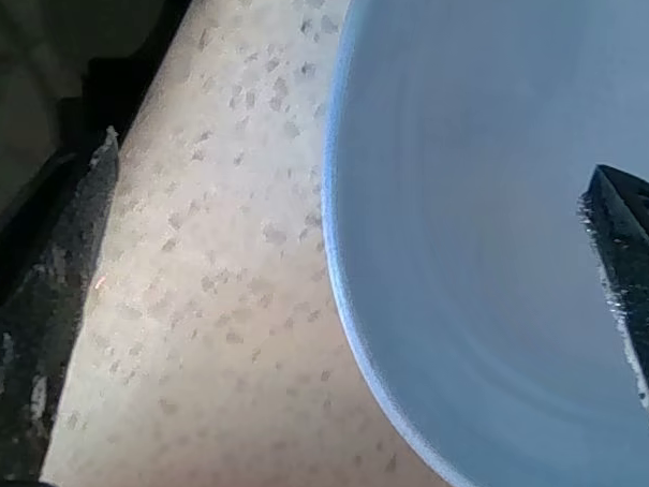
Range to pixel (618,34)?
Approximately 15.0 cm.
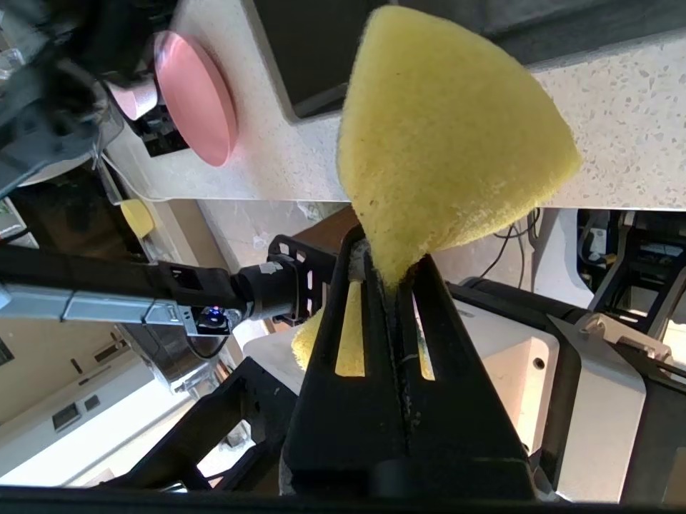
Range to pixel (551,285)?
Approximately 122.7 cm.
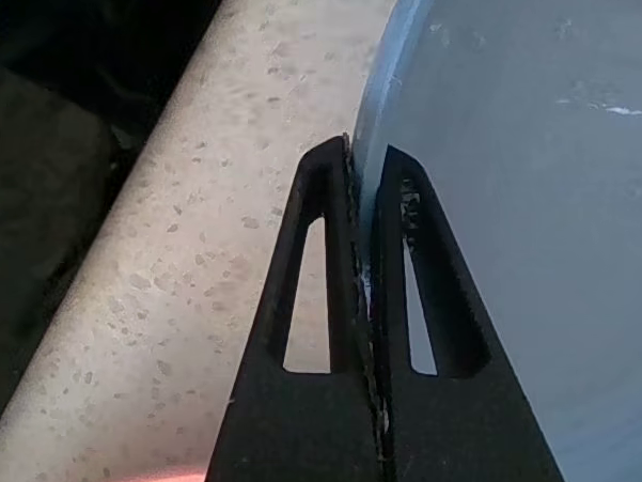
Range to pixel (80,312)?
Approximately 20.3 cm.
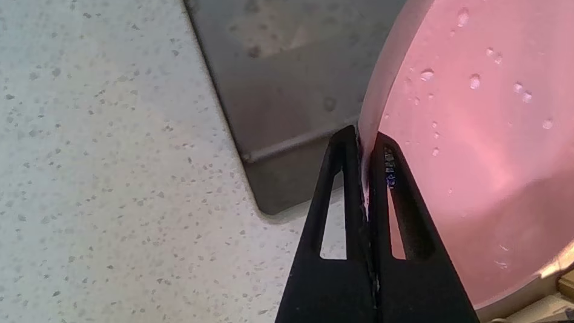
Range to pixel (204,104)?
Approximately 27.3 cm.
